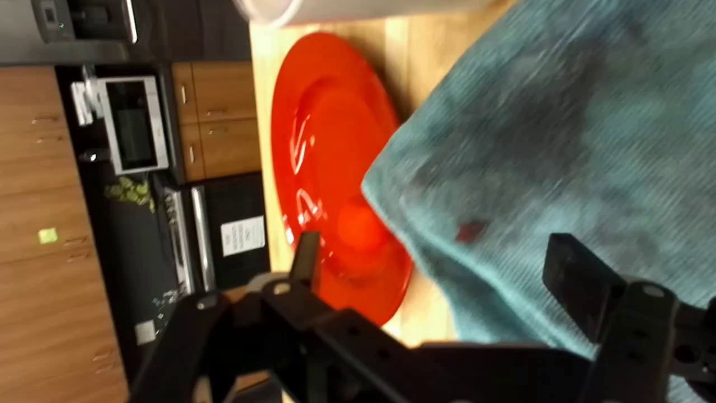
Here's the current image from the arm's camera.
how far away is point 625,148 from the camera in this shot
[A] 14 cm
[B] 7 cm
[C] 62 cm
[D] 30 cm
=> A
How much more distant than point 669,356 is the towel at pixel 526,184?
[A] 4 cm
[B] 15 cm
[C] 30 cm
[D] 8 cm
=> D
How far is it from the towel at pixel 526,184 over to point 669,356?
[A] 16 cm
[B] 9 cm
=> B
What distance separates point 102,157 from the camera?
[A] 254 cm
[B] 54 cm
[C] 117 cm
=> A
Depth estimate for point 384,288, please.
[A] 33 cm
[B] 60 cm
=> A
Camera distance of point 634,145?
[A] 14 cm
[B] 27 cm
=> A
